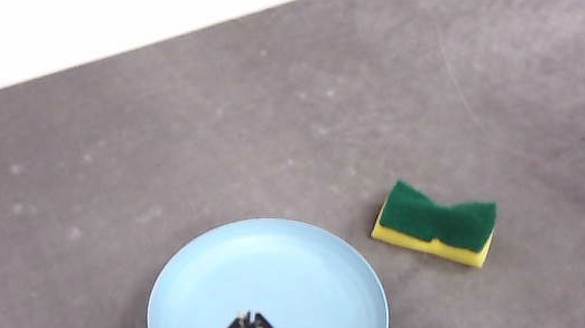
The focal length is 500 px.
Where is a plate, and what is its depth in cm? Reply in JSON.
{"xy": [284, 269], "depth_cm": 47.5}
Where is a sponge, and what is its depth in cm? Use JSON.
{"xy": [455, 233], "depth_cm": 46.6}
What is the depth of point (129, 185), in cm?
57.7
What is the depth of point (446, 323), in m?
0.44
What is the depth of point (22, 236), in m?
0.53
